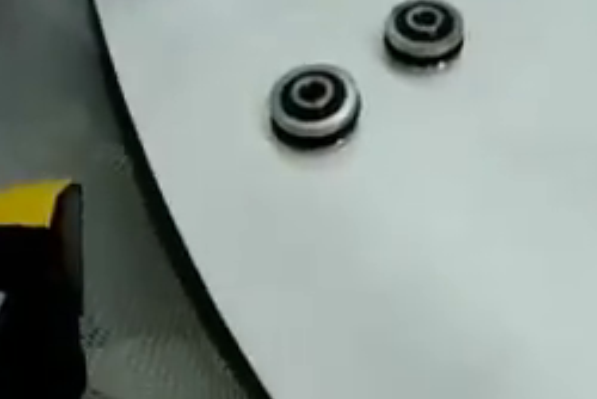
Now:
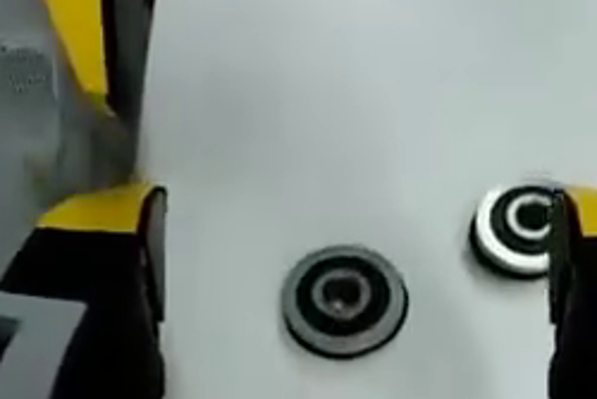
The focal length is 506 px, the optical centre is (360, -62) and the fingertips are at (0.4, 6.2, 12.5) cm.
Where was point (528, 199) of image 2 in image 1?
[421, 9]
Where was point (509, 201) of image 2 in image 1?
[406, 12]
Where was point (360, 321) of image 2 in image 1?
[329, 107]
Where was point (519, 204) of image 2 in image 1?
[414, 12]
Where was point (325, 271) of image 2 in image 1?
[298, 80]
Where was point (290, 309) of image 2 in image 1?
[275, 110]
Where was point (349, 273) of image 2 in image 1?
[315, 79]
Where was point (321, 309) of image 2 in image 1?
[300, 104]
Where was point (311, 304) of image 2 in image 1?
[292, 102]
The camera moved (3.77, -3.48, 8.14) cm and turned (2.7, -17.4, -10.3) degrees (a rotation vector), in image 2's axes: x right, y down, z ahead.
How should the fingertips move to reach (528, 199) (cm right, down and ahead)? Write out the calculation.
In image 1: (421, 9)
Lens distortion: too large to triangulate
Estimated depth ≈ 16.1 cm
Right of the camera ≈ 6.2 cm
Down from the camera ≈ 9.6 cm
Offset = (right, down, depth) − fingertips = (6.2, 9.6, 16.1) − (0.4, 6.2, 12.5) = (5.8, 3.4, 3.6) cm
Would the fingertips close on that exact spot? no
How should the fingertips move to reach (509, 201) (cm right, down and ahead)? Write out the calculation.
In image 1: (406, 12)
Lens distortion: too large to triangulate
Estimated depth ≈ 16.2 cm
Right of the camera ≈ 5.5 cm
Down from the camera ≈ 9.7 cm
Offset = (right, down, depth) − fingertips = (5.5, 9.7, 16.2) − (0.4, 6.2, 12.5) = (5.1, 3.5, 3.7) cm
Would the fingertips close on that exact spot? no
